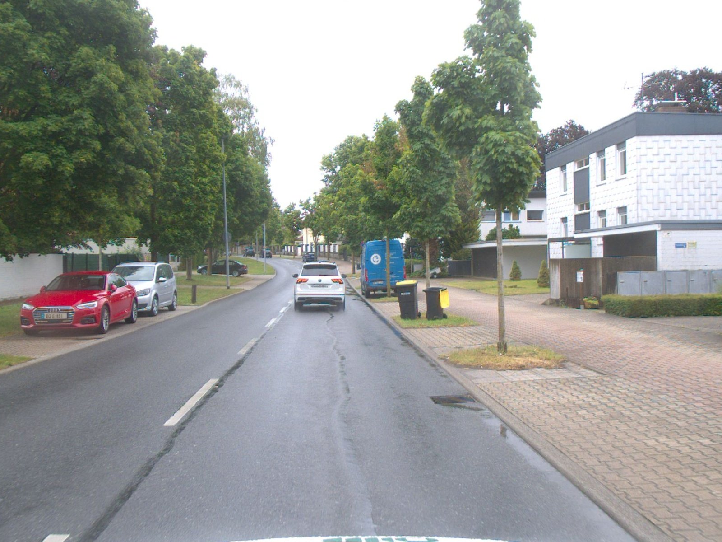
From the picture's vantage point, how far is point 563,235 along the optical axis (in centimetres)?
4139

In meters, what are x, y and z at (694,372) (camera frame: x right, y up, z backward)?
(4.35, -1.26, -9.63)

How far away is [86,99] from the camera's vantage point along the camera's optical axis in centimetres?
1661

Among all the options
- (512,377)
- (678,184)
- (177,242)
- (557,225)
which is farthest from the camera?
(557,225)

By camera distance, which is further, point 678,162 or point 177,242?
point 177,242

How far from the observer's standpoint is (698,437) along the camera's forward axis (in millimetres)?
6410

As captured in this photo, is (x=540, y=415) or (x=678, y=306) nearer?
(x=540, y=415)

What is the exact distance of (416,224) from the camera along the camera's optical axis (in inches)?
810

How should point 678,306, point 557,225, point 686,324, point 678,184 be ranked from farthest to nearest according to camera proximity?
point 557,225 > point 678,184 > point 678,306 > point 686,324

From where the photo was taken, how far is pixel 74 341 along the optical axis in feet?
50.7

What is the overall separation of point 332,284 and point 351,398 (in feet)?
53.2

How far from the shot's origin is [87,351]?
13553 mm

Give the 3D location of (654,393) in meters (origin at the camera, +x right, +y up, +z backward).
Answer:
(3.36, -1.34, -8.43)

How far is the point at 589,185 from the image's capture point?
37.0 meters

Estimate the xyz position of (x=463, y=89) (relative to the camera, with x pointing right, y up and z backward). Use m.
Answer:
(1.64, 2.77, -11.73)

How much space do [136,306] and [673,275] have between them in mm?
16063

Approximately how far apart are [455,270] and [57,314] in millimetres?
47544

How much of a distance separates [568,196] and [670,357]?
30.2 m

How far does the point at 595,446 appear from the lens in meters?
6.23

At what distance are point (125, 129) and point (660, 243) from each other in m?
16.6

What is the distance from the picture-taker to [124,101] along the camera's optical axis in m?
17.4

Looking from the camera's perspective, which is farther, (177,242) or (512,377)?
(177,242)

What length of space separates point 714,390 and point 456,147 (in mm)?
5562
